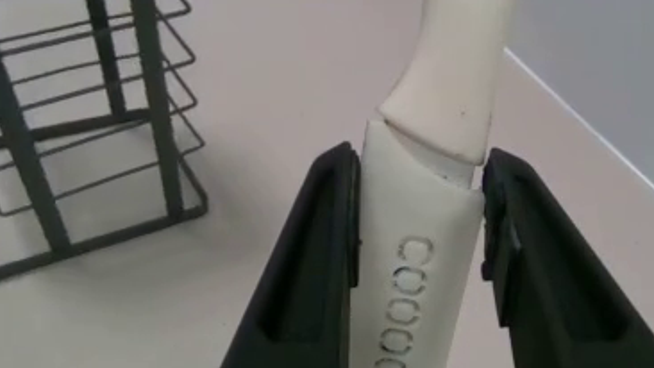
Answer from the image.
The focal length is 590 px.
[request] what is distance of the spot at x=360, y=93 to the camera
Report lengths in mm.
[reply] I'd say 487 mm.
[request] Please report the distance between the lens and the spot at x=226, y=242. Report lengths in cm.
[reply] Looks like 39.1 cm.
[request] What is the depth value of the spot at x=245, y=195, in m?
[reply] It's about 0.414 m away.
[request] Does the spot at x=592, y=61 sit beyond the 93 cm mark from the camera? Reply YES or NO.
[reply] NO.
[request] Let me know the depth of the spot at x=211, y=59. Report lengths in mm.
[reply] Looks like 499 mm.
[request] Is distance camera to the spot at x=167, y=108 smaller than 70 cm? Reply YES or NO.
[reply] YES.
